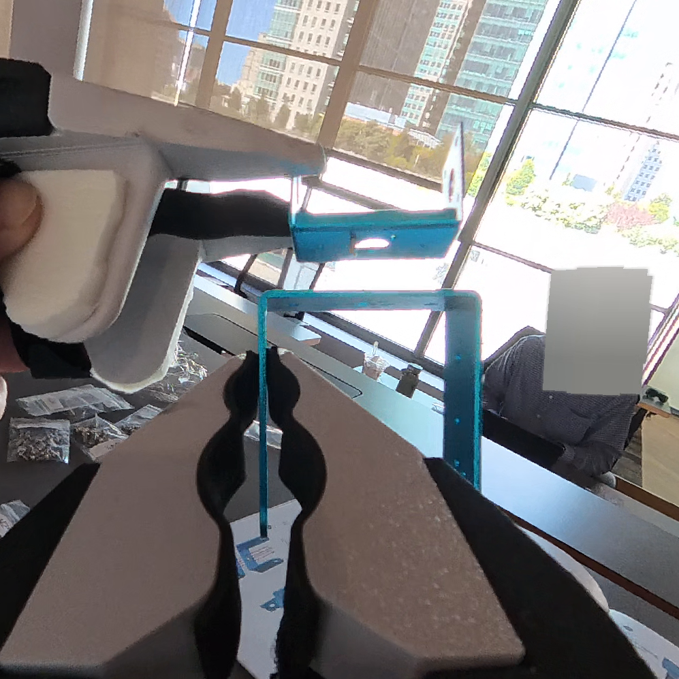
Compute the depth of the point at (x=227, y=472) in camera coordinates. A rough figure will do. 4 inches
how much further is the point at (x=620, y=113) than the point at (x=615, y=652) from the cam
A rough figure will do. 127 inches
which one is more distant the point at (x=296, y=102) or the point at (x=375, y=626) the point at (x=296, y=102)
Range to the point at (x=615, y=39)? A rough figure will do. 129 inches
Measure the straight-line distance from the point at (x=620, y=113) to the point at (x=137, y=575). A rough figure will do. 147 inches
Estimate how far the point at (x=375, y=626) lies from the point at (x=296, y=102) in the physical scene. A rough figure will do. 174 inches
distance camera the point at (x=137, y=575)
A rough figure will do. 3 inches
